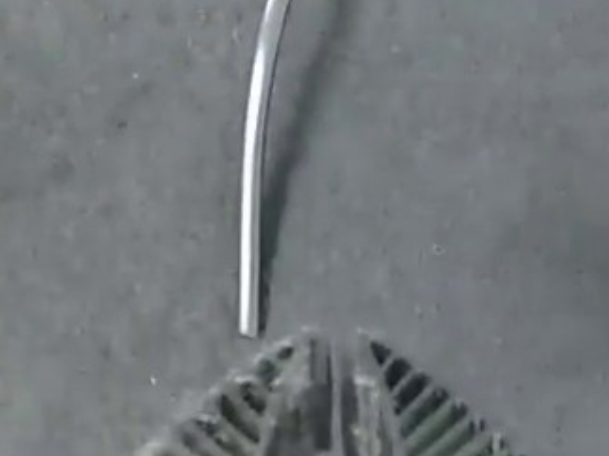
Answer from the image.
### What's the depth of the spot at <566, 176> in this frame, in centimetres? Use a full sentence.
From the viewpoint of this photo, the spot at <566, 176> is 19.4 cm away.

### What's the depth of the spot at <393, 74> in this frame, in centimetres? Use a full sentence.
From the viewpoint of this photo, the spot at <393, 74> is 19.9 cm away.

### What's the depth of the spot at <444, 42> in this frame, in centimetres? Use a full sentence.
From the viewpoint of this photo, the spot at <444, 42> is 19.8 cm away.

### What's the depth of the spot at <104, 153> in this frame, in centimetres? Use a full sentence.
From the viewpoint of this photo, the spot at <104, 153> is 20.5 cm away.

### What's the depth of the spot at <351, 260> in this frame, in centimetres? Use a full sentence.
From the viewpoint of this photo, the spot at <351, 260> is 19.8 cm away.

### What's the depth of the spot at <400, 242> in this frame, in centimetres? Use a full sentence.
From the viewpoint of this photo, the spot at <400, 242> is 19.7 cm away.

